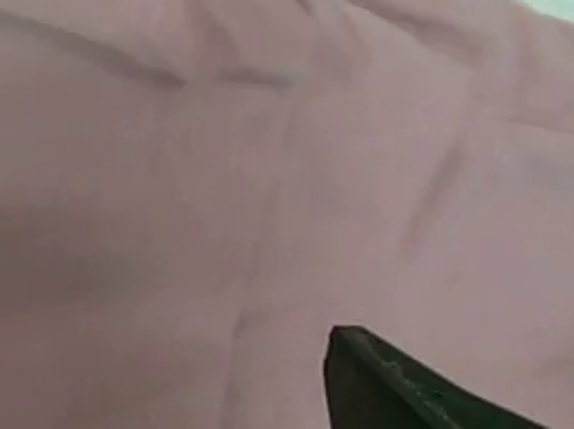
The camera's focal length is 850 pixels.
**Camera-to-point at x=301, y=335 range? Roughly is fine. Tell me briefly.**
The camera is 304 millimetres from the point at x=301, y=335.

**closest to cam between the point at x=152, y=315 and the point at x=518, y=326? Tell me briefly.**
The point at x=152, y=315 is closer.

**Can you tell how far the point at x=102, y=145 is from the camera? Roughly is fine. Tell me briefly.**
Roughly 271 millimetres.

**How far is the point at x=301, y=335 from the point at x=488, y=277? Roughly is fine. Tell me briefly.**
Around 70 millimetres, point to point.

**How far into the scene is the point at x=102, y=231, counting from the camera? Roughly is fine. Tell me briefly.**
Depth: 273 millimetres.

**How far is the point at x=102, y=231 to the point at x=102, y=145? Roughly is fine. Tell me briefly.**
They're about 28 millimetres apart.

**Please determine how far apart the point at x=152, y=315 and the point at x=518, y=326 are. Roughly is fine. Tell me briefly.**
Around 134 millimetres, point to point.

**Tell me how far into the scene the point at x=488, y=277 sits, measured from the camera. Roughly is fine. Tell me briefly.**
Around 319 millimetres.

